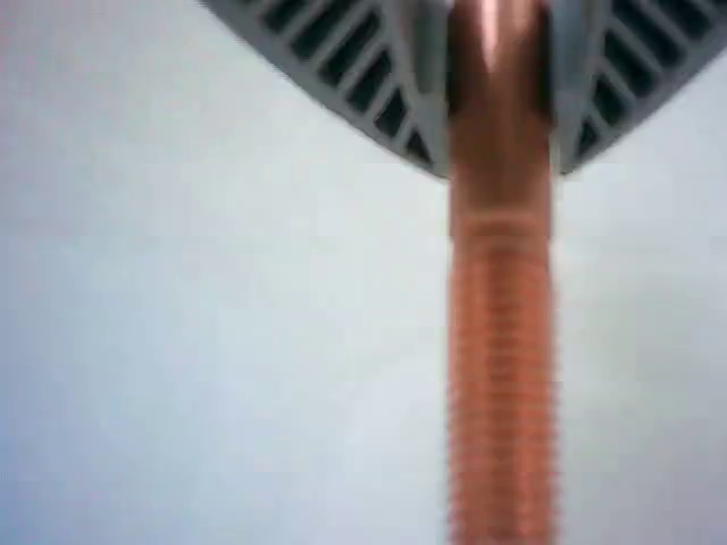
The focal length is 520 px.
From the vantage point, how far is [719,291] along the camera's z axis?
0.523ft

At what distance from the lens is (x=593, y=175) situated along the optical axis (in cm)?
14.1

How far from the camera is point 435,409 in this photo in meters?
0.187

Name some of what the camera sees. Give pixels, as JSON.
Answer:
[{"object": "copper bolt", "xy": [500, 284]}]

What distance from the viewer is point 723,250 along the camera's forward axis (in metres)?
0.152
